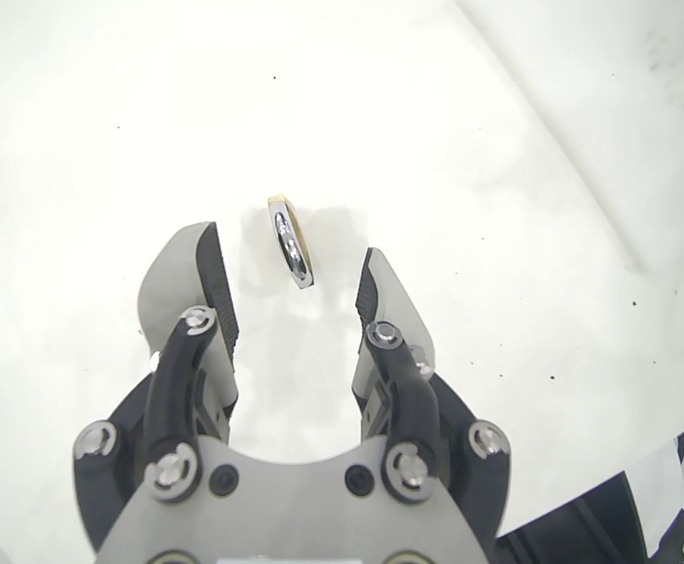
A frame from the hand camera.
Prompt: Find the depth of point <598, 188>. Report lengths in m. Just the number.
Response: 0.190

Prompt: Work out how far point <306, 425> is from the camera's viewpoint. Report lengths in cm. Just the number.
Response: 19.9

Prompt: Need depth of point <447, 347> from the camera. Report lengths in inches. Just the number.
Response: 7.9

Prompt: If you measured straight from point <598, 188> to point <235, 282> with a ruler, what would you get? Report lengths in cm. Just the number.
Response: 21.1

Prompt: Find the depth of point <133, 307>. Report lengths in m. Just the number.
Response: 0.170

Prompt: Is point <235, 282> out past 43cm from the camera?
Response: No.

